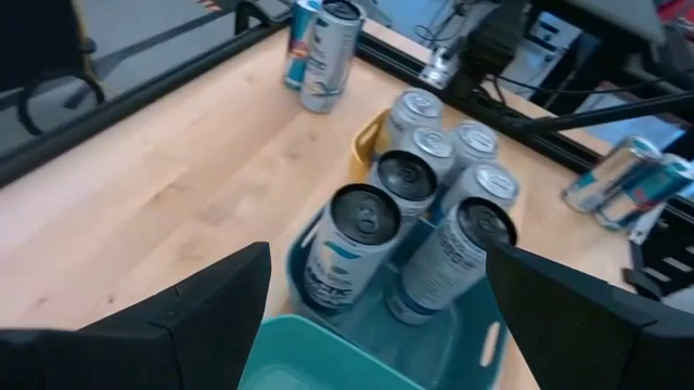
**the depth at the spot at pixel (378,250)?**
24.4cm

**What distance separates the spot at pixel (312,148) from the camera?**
50.6cm

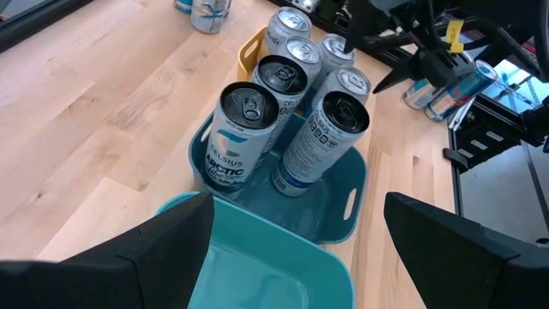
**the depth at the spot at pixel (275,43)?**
40.7cm

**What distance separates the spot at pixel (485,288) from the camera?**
6.1cm

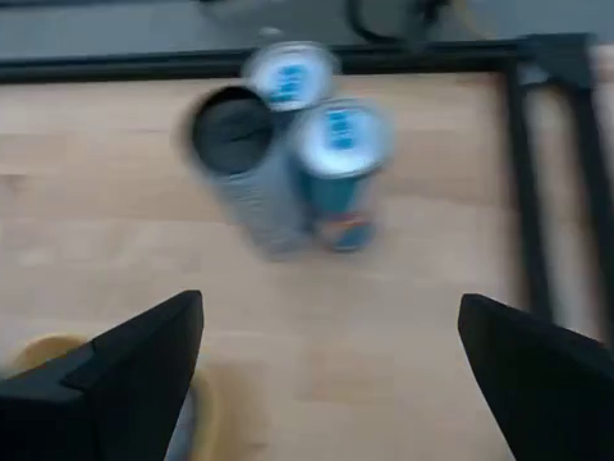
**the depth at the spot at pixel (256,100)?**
22.5cm

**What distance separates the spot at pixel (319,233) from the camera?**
34.7cm

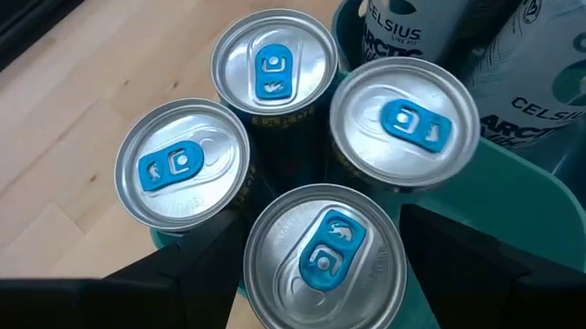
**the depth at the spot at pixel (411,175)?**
10.4cm

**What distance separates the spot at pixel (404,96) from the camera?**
11.4cm

